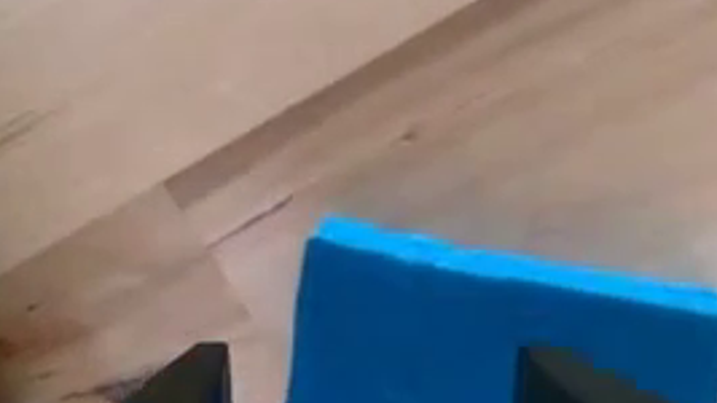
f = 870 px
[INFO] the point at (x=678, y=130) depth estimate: 13.3 centimetres
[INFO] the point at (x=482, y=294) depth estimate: 12.3 centimetres
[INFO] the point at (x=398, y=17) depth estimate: 13.0 centimetres
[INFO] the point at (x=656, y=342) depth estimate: 12.3 centimetres
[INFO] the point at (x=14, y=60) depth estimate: 13.7 centimetres
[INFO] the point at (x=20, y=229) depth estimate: 14.7 centimetres
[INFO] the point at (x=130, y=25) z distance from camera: 13.4 centimetres
